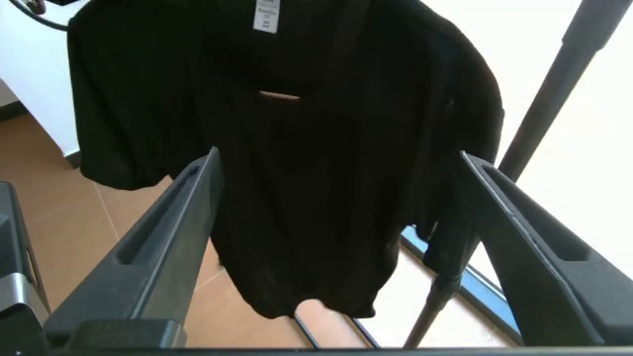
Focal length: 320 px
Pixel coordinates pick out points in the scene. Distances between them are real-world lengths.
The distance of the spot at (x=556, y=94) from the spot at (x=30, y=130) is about 2.84 m.
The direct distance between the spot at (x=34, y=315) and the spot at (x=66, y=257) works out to 1.34 m.
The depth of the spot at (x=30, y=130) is 2.14 m.
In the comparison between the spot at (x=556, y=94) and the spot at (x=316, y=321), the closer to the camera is the spot at (x=556, y=94).
